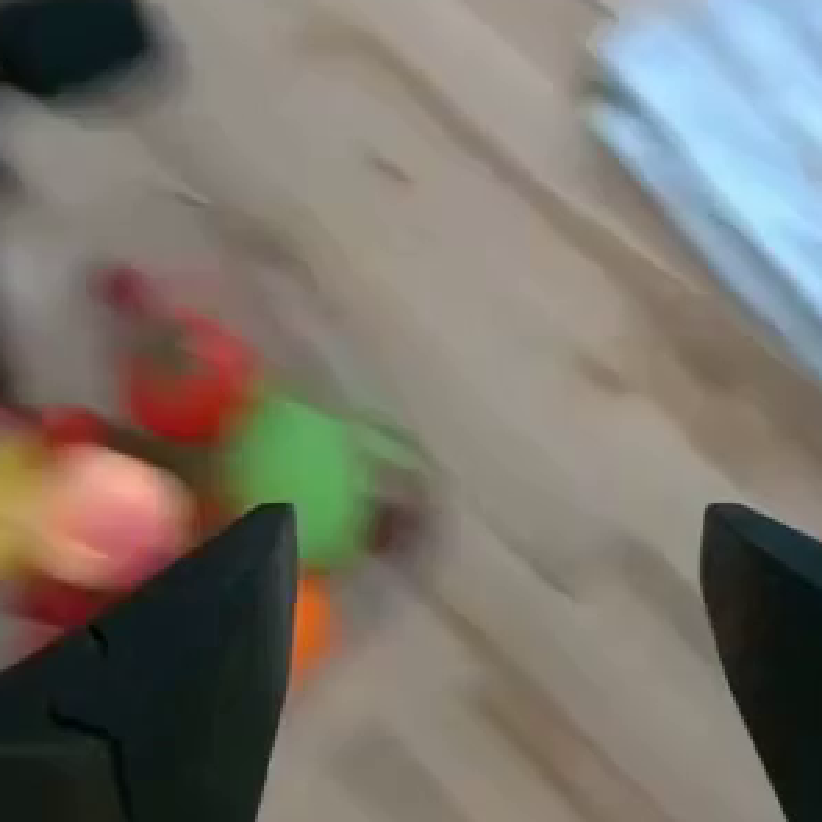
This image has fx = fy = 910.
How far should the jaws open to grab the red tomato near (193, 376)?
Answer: 4.4 cm
